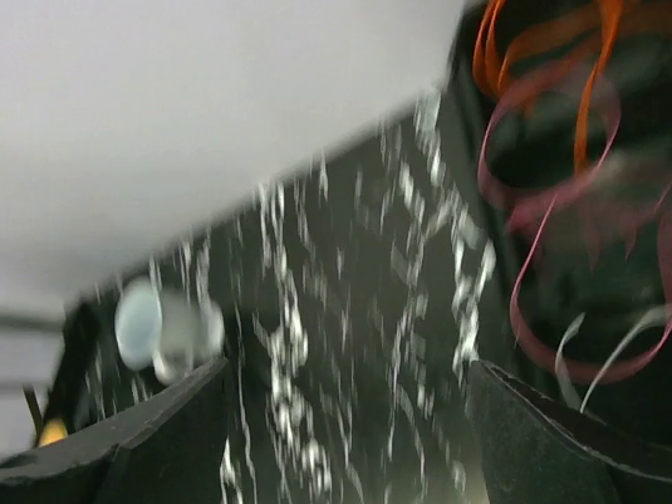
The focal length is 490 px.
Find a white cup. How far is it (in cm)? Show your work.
Location: (170, 333)
Opposite edges: (116, 317), (216, 354)
Apparent size = sqrt((216 - 116)^2 + (354 - 317)^2) = 107 px
Physical size ≈ 12.0 cm
Depth = focal length * physical size / apparent size = 490 * 12.0 / 107 = 55.0 cm
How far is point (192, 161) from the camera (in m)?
0.523
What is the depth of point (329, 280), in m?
0.516
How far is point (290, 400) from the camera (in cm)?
52.0
